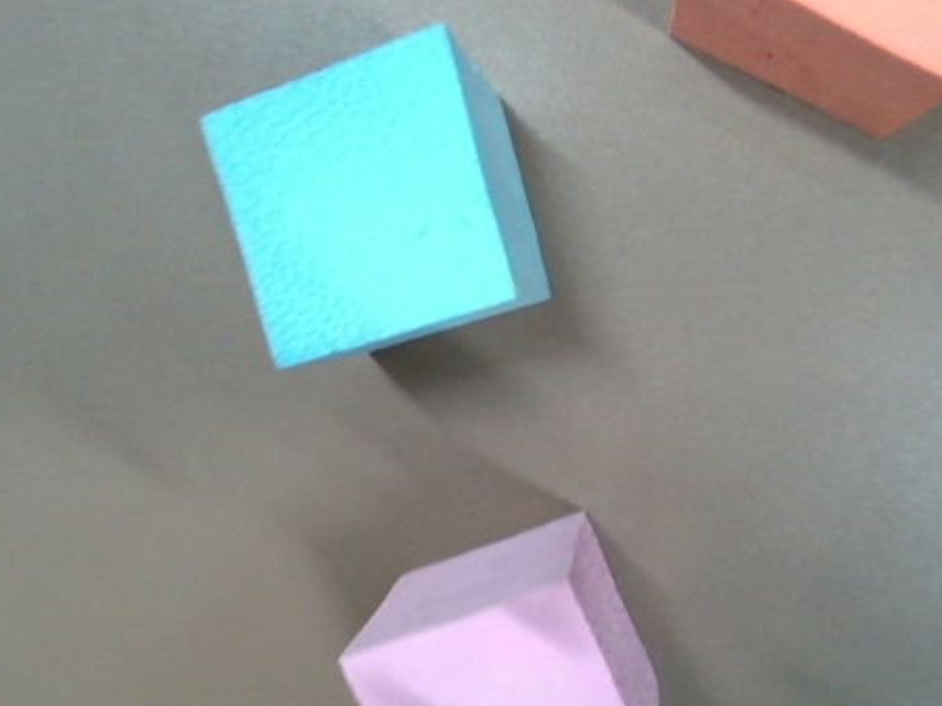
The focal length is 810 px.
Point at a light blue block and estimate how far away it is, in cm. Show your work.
Position in the image: (368, 176)
Endpoints: (335, 64), (419, 334)
Apparent size = sqrt((419 - 335)^2 + (334 - 64)^2) = 283 px
Actual size: about 6.0 cm
Distance from the camera = focal length * actual size / apparent size = 810 * 6.0 / 283 = 17.2 cm
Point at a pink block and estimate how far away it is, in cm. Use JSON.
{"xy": [500, 673], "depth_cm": 19.6}
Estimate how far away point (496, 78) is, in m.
0.224
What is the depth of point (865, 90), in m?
0.183
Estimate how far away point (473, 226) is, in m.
0.174
